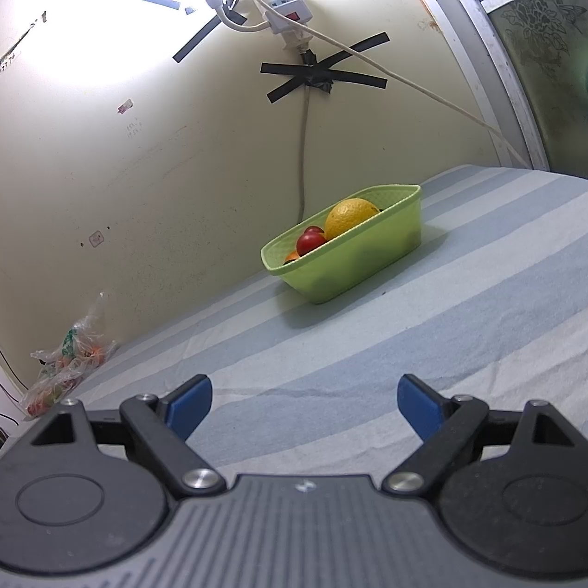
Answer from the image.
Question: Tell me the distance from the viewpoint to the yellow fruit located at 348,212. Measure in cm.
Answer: 31.6

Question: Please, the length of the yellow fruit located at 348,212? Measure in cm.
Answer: 5.0

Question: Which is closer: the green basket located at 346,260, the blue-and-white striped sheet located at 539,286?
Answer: blue-and-white striped sheet

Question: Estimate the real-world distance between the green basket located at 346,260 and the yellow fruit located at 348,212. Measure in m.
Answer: 0.046

